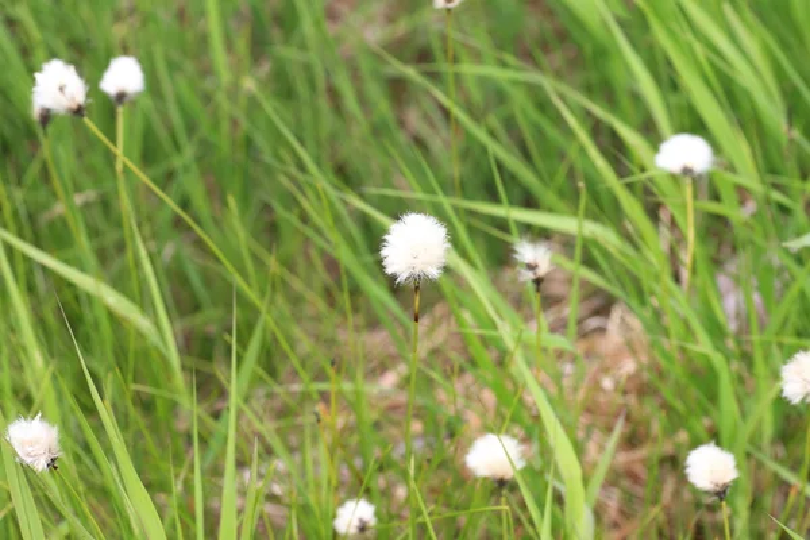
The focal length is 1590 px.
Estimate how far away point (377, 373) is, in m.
1.10
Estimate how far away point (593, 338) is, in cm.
109.2
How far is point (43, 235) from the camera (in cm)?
110.8
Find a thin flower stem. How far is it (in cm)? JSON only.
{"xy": [126, 219], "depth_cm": 88.8}
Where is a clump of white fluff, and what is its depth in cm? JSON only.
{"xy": [415, 249], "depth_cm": 68.7}
